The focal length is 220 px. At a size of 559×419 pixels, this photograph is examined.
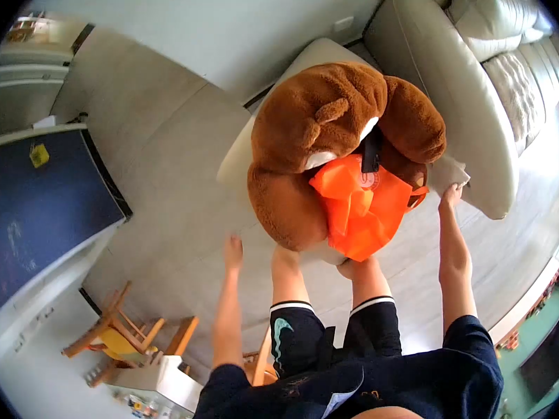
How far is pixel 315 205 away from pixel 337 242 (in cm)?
15.7

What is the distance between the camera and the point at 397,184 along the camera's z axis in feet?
1.890

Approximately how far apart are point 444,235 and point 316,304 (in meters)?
1.050

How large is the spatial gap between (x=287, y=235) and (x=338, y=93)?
0.350m

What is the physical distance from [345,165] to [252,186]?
0.236m

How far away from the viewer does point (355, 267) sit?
69.0cm

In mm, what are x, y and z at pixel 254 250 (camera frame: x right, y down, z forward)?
(-151, 250, 1301)

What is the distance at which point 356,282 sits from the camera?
67.1cm

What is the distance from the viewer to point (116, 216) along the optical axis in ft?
4.148

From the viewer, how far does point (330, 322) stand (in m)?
1.397

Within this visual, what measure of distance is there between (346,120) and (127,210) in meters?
1.506

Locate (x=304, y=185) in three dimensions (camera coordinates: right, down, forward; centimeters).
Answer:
(6.5, -6.2, 55.4)

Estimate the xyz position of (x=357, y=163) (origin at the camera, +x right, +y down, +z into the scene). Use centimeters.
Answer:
(21.4, -12.9, 55.8)

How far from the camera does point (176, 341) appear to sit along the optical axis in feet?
4.289

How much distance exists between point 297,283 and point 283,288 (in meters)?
0.048

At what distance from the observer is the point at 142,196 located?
1.251m

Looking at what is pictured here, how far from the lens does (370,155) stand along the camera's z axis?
0.586 meters

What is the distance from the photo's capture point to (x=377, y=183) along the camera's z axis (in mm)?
611
